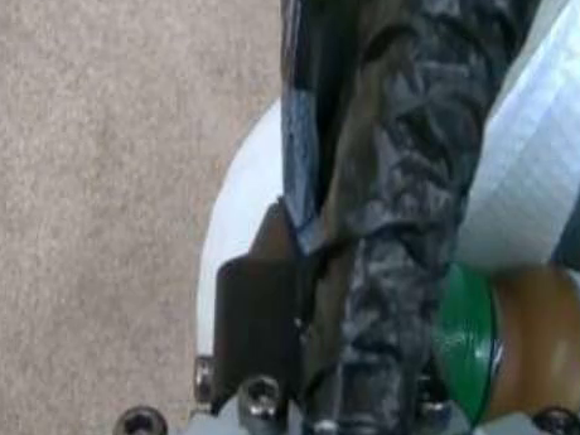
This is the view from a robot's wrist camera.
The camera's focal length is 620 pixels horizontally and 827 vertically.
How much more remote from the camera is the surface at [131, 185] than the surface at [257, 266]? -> 0.432 meters
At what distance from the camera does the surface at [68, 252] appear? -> 0.504 meters
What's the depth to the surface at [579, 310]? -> 0.152 meters
